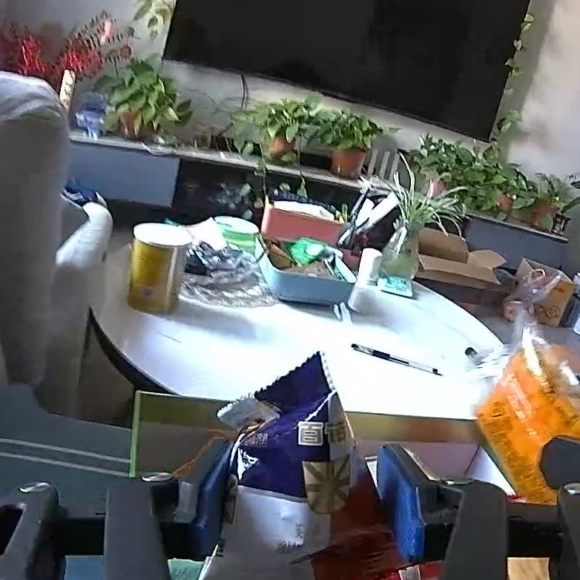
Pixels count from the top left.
- For a 5 cm opening, is the yellow can narrow enough? Reply YES or NO.
- NO
- From this vantage point, how far off is the purple bag?
- Depth: 12.9 cm.
- length the yellow can please
- My estimate is 13.1 cm.
- Estimate how far from the lens the yellow can is.
- 76.7 cm.
- Between the yellow can @ (158,268) and the purple bag @ (302,460), what's the distance?
- Approximately 67.9 cm.
